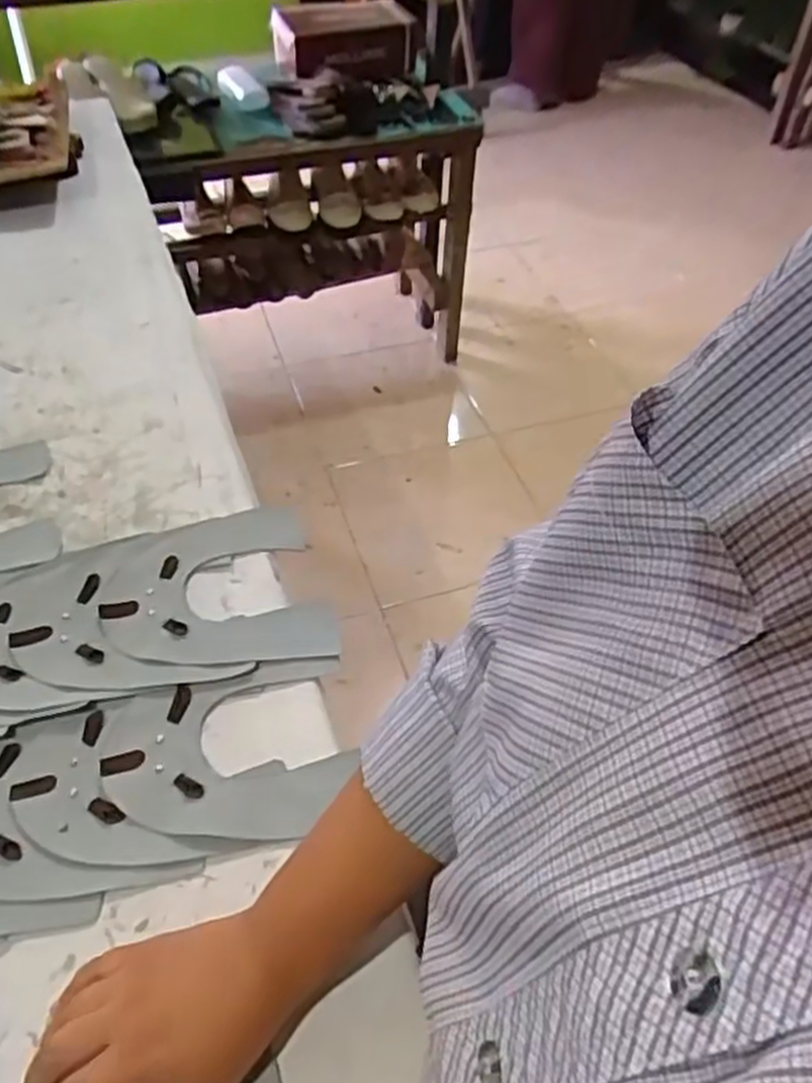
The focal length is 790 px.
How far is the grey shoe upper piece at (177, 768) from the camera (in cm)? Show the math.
Opposite edges: (100, 758), (358, 758)
Physical size ≈ 16.5 cm
Apparent size = 358 - 100 = 258 px
Depth = focal length × physical size / apparent size = 790 × 16.5 / 258 = 50.5 cm
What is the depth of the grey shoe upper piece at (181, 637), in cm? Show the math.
Opposite edges: (101, 626), (330, 612)
Physical size ≈ 17.4 cm
Apparent size = √((330 - 101)² + (626 - 612)²) = 229 px
Depth = focal length × physical size / apparent size = 790 × 17.4 / 229 = 60.0 cm
